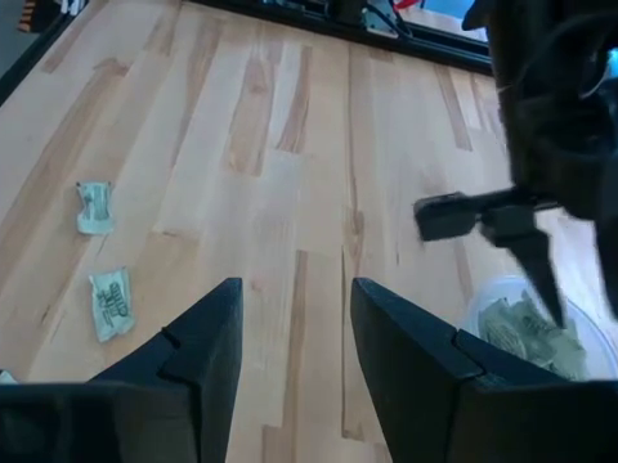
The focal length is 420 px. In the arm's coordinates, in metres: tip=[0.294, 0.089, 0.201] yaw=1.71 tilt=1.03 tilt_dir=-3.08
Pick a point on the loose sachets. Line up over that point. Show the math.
Loose sachets: at (93, 205)
Going straight down, the gripper lands at: (239, 455)
Error right in the picture ≈ -0.137 m
Error up in the picture ≈ 0.187 m
Picture right, in the arm's axes = (cos(yaw), sin(yaw)) = (cos(1.71), sin(1.71)) = (-0.139, 0.990)
Picture up, in the arm's axes = (-sin(yaw), cos(yaw)) = (-0.990, -0.139)
Move = error right × picture right + error up × picture up = -0.137 × (-0.139, 0.990) + 0.187 × (-0.990, -0.139) = (-0.166, -0.162) m
New position = tip + move = (0.294, 0.089) + (-0.166, -0.162) = (0.128, -0.073) m
Length of the move = √((-0.166)² + (-0.162)²) = 0.232 m
Already lined up (within 0.02 m)? 0.232 ≥ 0.02, so no
